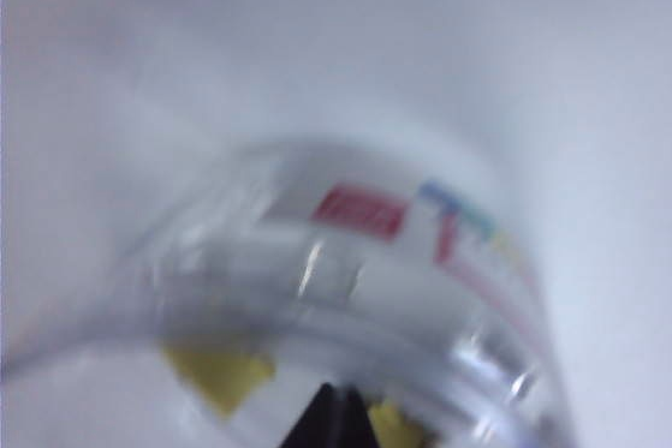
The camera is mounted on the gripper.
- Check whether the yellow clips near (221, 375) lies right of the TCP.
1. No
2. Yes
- 1
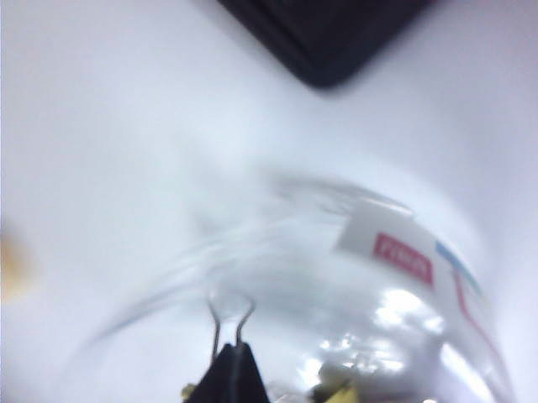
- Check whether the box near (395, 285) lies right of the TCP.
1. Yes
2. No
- 1
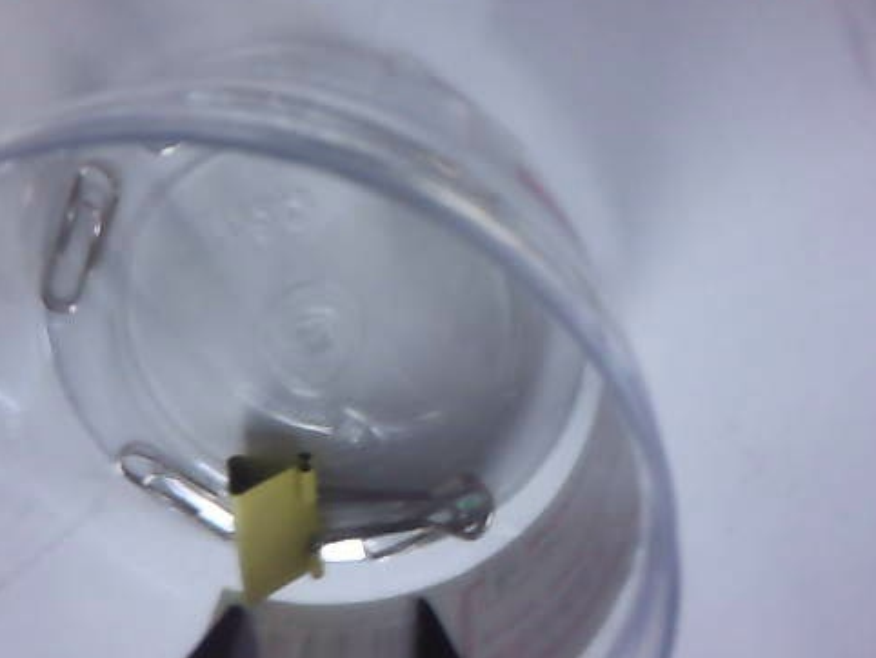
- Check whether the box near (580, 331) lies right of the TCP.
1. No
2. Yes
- 2
